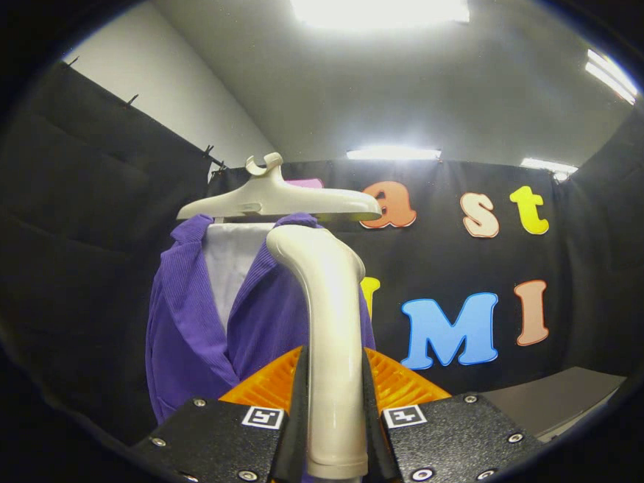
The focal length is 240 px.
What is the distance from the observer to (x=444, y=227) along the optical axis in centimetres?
83.6

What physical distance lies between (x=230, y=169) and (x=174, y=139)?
0.381m

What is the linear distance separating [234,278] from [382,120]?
2654 mm

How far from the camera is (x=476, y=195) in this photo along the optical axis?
85.6 cm

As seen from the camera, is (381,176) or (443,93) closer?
(381,176)

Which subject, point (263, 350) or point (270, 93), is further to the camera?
point (270, 93)

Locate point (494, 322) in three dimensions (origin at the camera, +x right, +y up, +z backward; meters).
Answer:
(0.597, -0.326, -0.635)

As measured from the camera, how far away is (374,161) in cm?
103.9

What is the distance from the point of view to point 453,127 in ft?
6.899

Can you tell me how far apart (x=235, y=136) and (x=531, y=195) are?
243.7 cm

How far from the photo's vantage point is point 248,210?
0.371 m

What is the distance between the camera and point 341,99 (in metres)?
2.032

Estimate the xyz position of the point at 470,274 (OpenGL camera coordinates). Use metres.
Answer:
(0.527, -0.134, -0.735)

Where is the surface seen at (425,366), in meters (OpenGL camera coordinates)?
(0.334, -0.473, -0.642)

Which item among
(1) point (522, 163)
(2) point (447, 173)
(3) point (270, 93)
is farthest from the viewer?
(1) point (522, 163)

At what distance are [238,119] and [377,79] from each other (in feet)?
4.735

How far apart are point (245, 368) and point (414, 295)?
2.156 ft

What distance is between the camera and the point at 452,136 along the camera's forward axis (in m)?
2.274

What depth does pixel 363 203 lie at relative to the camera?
34.6 centimetres

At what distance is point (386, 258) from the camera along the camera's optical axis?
839mm

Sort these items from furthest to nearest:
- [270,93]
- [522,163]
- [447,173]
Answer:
[522,163] > [270,93] > [447,173]

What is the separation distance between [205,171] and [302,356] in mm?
1332

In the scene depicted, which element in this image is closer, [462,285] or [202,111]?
[462,285]
